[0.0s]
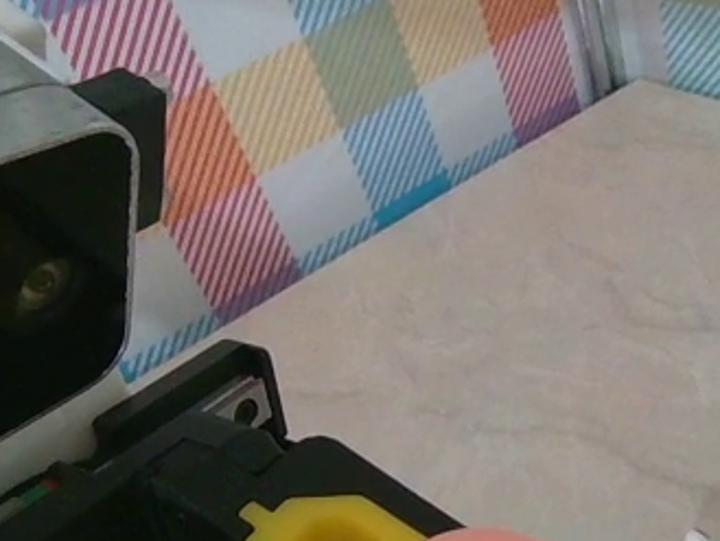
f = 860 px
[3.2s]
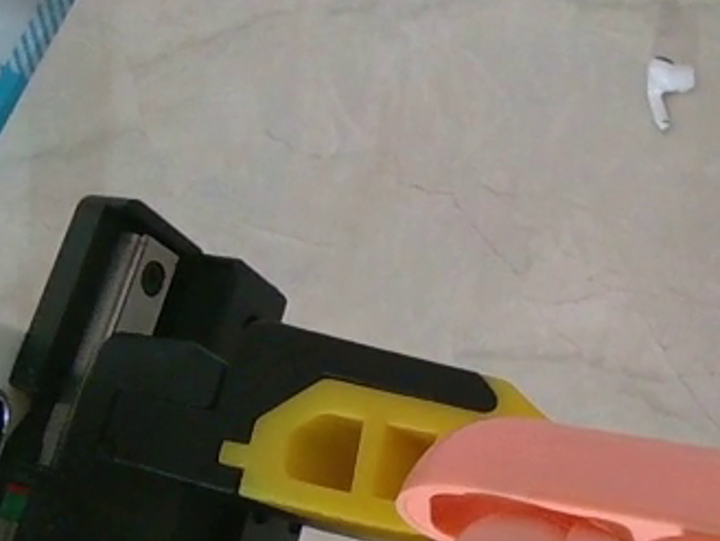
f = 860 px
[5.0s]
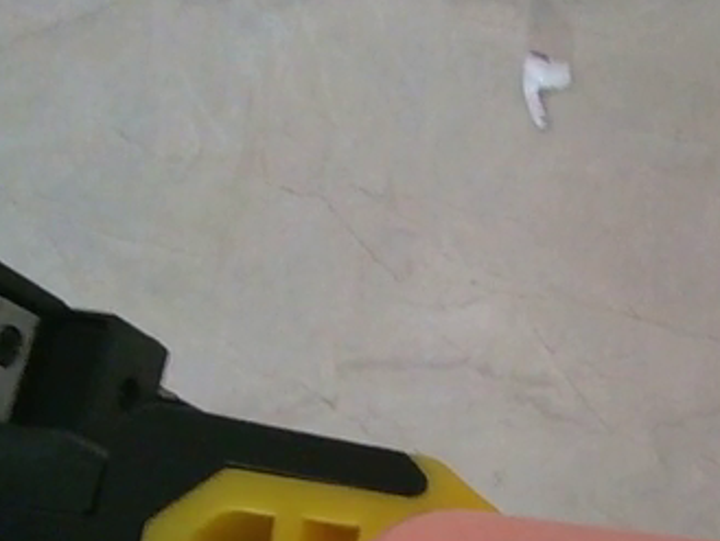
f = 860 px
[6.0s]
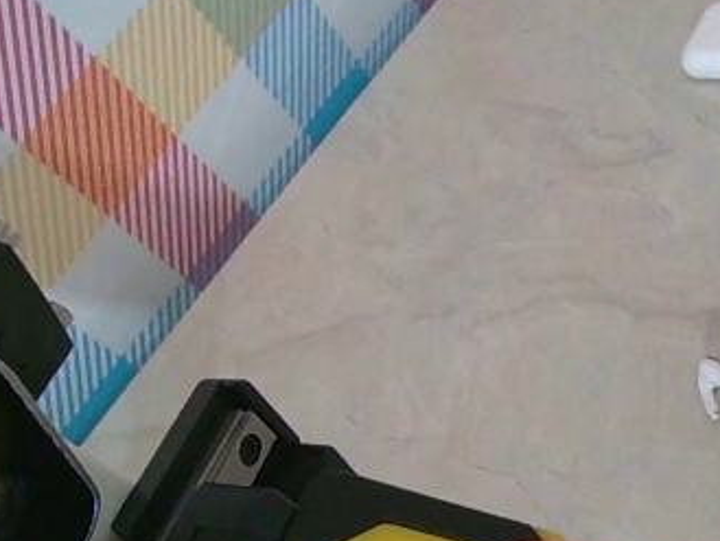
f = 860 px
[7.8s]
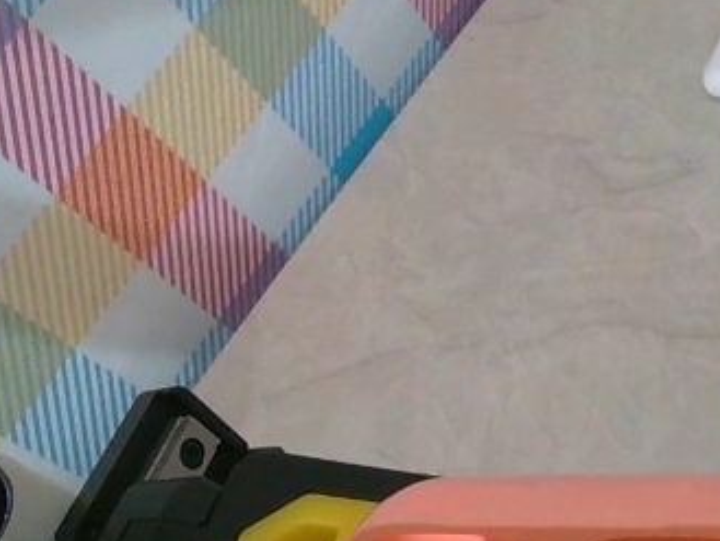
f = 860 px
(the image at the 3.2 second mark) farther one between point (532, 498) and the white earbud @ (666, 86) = The white earbud @ (666, 86)
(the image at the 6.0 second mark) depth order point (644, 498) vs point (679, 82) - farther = Point (679, 82)
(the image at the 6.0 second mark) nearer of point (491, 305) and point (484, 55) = Point (491, 305)
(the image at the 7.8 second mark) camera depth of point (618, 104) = 609 mm
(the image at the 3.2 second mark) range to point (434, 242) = 449 mm
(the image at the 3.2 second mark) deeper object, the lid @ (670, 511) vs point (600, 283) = Point (600, 283)
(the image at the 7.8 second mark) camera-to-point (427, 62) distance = 873 mm
